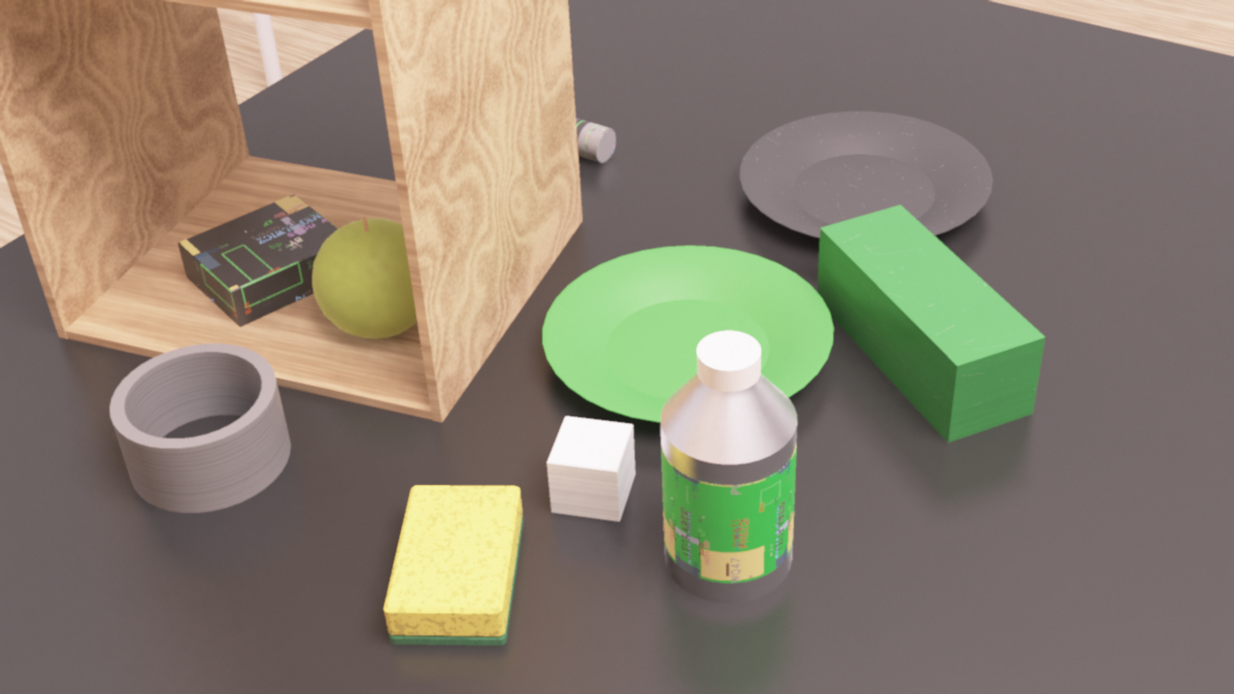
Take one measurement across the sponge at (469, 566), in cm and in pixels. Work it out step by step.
True span ≈ 6.2 cm
Edge pixels: (396, 557), (515, 573)
Apparent span = √((515 - 396)² + (573 - 557)²) = 120 px
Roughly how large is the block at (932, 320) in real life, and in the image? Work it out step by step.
True span ≈ 16.4 cm
Edge pixels: (841, 222), (1021, 416)
Apparent span = √((1021 - 841)² + (416 - 222)²) = 265 px
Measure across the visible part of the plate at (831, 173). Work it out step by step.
True span ≈ 17.3 cm
Edge pixels: (739, 175), (990, 171)
Apparent span = √((990 - 739)² + (175 - 171)²) = 251 px
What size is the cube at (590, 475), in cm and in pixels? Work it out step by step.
True span ≈ 5.2 cm
Edge pixels: (585, 516), (597, 420)
Apparent span = √((597 - 585)² + (516 - 420)²) = 97 px
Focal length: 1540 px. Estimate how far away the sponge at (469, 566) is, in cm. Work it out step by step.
Distance from the camera = focal length · true span / apparent span = 1540 · 6.2 / 120 = 79.6 cm
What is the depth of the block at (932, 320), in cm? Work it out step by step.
Distance from the camera = focal length · true span / apparent span = 1540 · 16.4 / 265 = 95.3 cm
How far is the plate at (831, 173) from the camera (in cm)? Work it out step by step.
Distance from the camera = focal length · true span / apparent span = 1540 · 17.3 / 251 = 106.1 cm
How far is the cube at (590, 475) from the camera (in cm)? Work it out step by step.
Distance from the camera = focal length · true span / apparent span = 1540 · 5.2 / 97 = 82.6 cm
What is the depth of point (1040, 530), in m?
0.817
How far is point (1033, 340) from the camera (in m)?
0.855
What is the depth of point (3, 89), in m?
0.891
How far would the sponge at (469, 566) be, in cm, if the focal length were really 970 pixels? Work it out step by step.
Distance from the camera = focal length · true span / apparent span = 970 · 6.2 / 120 = 50.1 cm
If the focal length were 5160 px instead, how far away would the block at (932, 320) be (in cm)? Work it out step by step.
Distance from the camera = focal length · true span / apparent span = 5160 · 16.4 / 265 = 319.3 cm
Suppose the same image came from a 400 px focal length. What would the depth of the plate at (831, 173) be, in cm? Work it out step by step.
Distance from the camera = focal length · true span / apparent span = 400 · 17.3 / 251 = 27.6 cm
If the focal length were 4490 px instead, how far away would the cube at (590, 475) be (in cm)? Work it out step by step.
Distance from the camera = focal length · true span / apparent span = 4490 · 5.2 / 97 = 240.7 cm
